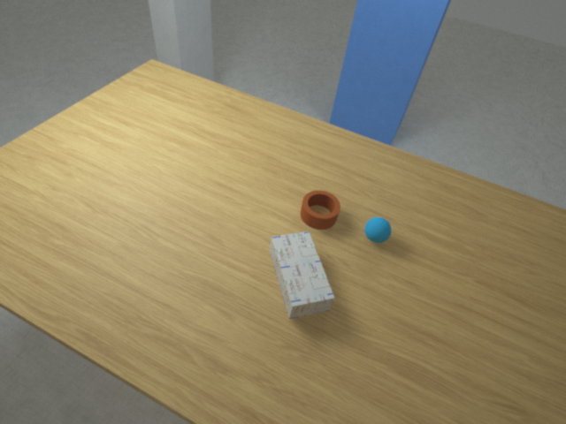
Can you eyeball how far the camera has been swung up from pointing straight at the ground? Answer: 42 degrees
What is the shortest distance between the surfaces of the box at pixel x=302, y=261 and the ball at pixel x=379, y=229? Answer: 160mm
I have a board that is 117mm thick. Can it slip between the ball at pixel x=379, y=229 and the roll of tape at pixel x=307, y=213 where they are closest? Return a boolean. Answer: False
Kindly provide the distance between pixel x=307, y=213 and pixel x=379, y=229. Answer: 192mm
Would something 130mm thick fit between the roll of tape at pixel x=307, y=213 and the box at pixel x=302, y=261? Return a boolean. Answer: False
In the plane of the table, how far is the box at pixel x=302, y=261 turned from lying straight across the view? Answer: 75 degrees
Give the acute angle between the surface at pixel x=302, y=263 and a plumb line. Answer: 90 degrees
